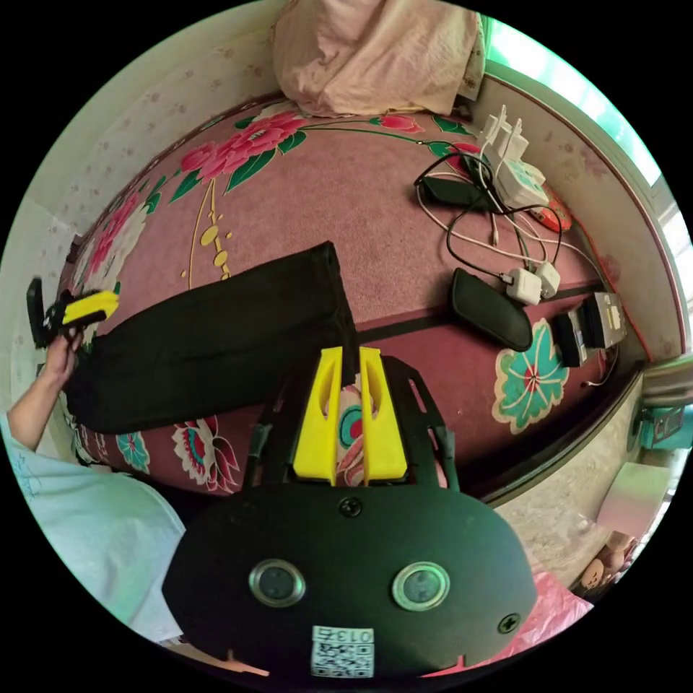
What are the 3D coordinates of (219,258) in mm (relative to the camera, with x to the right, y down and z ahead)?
(-295, -217, 379)

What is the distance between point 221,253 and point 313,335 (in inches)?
12.35

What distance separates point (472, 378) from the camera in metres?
0.30

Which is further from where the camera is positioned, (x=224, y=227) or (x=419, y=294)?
(x=224, y=227)

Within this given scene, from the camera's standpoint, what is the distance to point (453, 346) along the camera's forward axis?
310 millimetres

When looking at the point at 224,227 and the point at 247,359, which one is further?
the point at 224,227

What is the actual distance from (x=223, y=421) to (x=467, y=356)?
0.46m

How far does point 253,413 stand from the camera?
12.88 inches

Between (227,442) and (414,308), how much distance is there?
421mm

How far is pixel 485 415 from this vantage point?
0.967 feet

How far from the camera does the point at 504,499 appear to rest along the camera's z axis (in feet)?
0.50

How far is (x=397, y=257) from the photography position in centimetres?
33.4

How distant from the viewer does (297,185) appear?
0.39 metres

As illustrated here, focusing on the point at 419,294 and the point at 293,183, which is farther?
the point at 293,183

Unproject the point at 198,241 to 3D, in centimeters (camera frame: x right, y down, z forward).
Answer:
(-39.8, -29.6, 40.2)

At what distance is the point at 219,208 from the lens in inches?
16.47

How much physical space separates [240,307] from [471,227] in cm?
49.0

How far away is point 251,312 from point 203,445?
292mm

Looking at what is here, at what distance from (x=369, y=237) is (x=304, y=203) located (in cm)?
18.3

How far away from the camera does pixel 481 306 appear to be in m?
0.27

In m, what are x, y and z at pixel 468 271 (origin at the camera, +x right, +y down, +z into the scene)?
(0.223, -0.152, 0.318)
